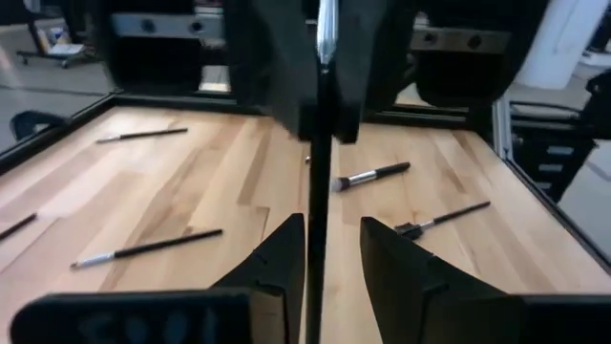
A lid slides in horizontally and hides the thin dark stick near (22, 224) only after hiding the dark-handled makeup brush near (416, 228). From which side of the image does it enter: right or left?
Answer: right
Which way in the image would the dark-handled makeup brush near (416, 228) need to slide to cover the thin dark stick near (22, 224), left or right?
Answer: left
